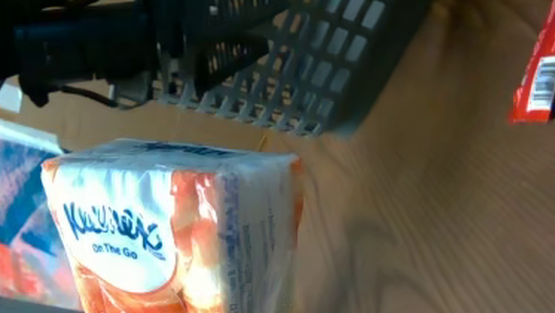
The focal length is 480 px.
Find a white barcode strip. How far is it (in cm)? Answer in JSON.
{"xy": [549, 63], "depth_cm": 29.5}
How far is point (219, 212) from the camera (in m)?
0.078
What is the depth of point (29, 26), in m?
0.348
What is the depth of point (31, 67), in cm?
35.6
